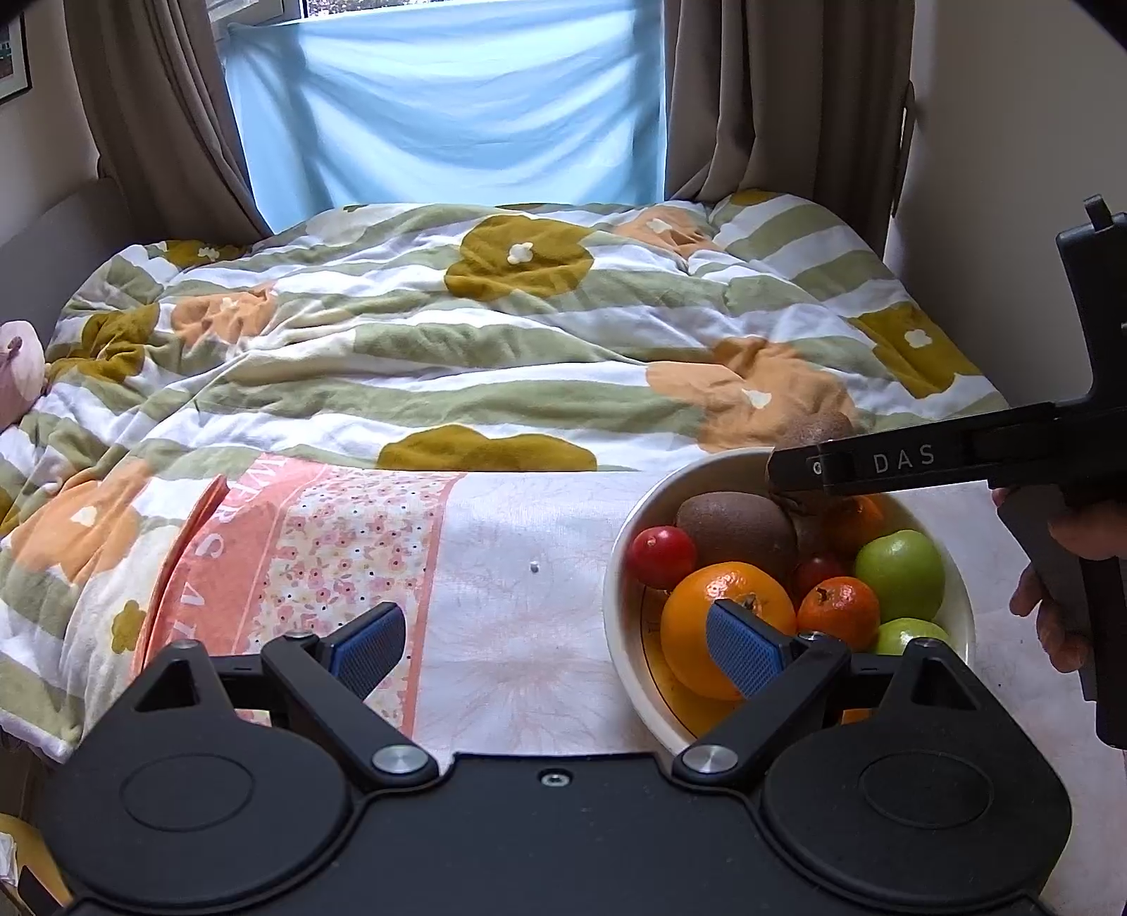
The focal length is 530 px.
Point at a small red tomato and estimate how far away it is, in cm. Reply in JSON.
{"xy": [663, 554], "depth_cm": 23.8}
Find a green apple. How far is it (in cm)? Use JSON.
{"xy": [894, 634], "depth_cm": 18.9}
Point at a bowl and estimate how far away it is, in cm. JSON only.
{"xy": [624, 590], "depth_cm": 23.8}
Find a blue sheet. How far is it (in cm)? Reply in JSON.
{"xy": [456, 100], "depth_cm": 106.3}
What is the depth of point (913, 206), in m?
0.927
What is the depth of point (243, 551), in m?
0.292
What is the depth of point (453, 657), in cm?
25.0
